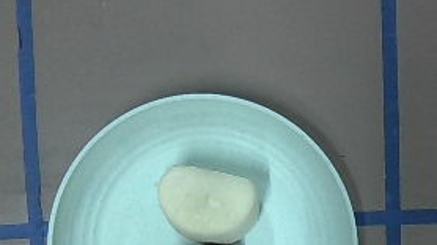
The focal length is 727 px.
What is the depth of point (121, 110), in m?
0.49
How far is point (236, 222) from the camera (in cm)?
44.8
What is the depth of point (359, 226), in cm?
49.3
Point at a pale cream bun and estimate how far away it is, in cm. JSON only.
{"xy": [209, 201], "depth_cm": 44.9}
